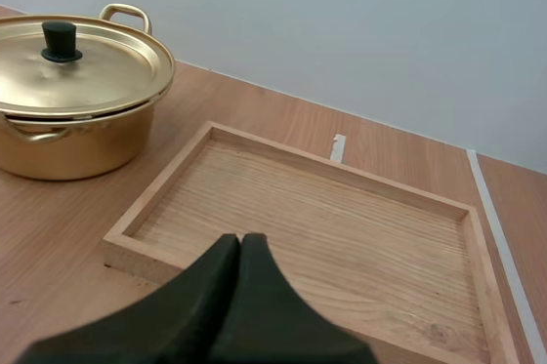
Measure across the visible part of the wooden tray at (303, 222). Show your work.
Physical size ≈ 26.0 cm
Opposite edges: (142, 195), (504, 313)
Size in the image = sqrt((504 - 142)^2 + (313 - 195)^2) = 381 px
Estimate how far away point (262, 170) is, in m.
0.343
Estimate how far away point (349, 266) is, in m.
0.275
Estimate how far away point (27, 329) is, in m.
0.203
